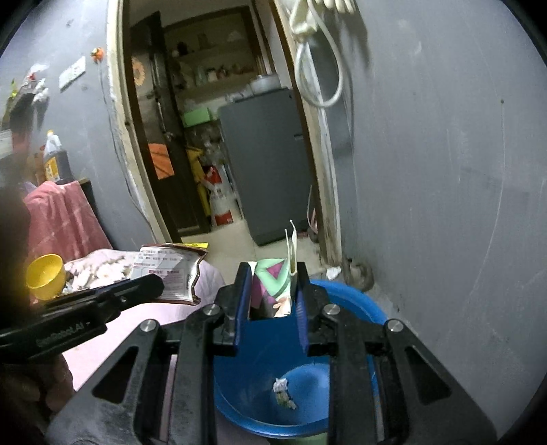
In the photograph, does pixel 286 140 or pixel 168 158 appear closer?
pixel 286 140

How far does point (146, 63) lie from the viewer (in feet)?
3.514

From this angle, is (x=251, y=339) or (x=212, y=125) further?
(x=212, y=125)

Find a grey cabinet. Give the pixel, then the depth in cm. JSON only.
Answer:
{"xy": [267, 164], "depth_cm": 108.8}

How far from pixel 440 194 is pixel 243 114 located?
928mm

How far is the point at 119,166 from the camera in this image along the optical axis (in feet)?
2.077

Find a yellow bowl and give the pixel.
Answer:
[46, 276]

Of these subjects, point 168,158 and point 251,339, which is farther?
point 168,158

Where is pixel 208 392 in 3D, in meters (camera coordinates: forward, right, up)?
(0.042, -0.017, -0.049)

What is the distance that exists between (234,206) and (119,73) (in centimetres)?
131.1

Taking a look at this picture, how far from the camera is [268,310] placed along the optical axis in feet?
0.342

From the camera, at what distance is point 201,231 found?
1.638 m

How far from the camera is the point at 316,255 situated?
1077mm

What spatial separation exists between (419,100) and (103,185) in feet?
3.473

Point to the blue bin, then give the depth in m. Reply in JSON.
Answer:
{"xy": [356, 301], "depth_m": 0.288}

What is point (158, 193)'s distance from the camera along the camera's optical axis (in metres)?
0.790

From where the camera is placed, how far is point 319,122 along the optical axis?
0.698 metres

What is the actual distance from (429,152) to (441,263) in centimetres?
27.7

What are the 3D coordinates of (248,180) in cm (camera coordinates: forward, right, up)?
(109.8, -11.2, 19.7)

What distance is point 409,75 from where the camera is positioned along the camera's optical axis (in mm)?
322
